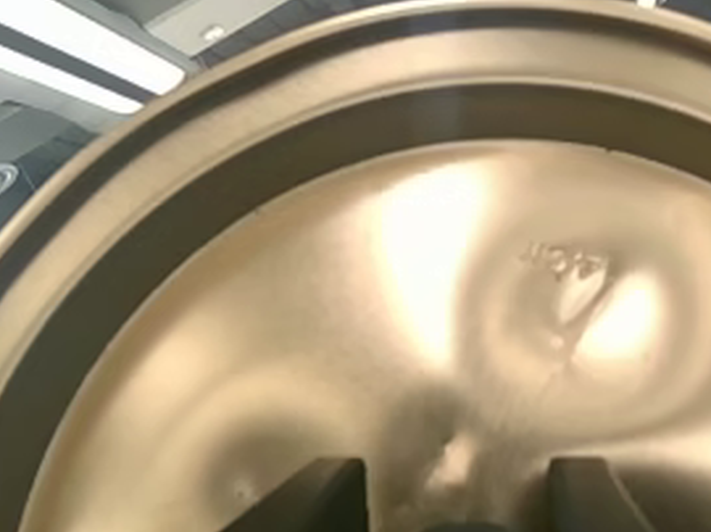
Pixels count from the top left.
The scene depth at pixel (709, 293) is 0.134 m.
The distance separating pixel (148, 75) and pixel (709, 293) is roughly 2.941 m.
Comparing how far pixel (148, 75) and pixel (185, 14) are from the camera, the farther is pixel (185, 14).
A straight line from pixel (470, 272) to pixel (1, 209) would be 3.923 m long.
The distance between the lens and pixel (704, 88) is 0.131 m.
The distance from pixel (675, 64) to pixel (704, 88) is 0.005 m.
Pixel (1, 209) appears at a camera distance of 3.868 m.
